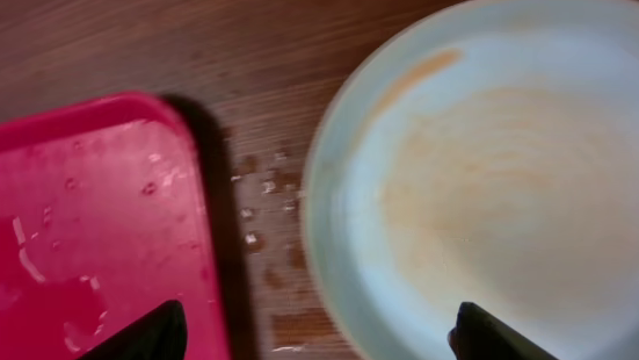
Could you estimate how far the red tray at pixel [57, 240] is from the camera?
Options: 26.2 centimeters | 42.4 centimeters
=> 26.2 centimeters
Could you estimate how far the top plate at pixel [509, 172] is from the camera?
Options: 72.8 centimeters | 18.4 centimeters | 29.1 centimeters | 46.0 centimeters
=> 18.4 centimeters
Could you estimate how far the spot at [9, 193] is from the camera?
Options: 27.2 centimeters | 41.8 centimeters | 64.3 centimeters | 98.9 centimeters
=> 27.2 centimeters
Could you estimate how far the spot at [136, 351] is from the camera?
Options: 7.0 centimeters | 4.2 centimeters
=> 7.0 centimeters
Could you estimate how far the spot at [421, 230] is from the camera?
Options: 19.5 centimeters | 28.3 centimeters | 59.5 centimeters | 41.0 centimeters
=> 19.5 centimeters
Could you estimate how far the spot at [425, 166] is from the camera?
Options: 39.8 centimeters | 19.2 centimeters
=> 19.2 centimeters
